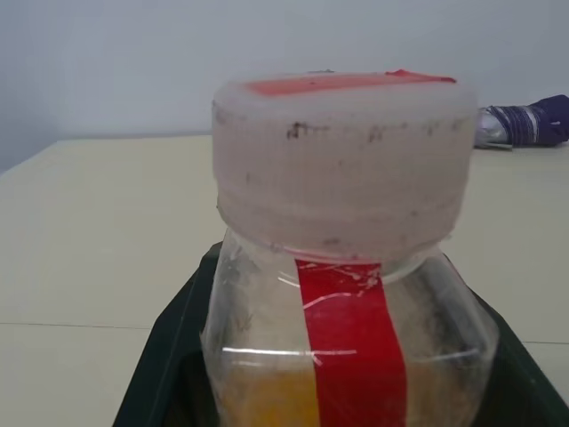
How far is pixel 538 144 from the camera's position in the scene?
1.357 feet

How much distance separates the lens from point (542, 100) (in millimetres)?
413

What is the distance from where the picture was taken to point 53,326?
236mm

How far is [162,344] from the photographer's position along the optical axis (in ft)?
0.209

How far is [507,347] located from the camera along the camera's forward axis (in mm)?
66

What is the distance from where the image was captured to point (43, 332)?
0.233m

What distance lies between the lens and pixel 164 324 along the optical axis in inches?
2.74
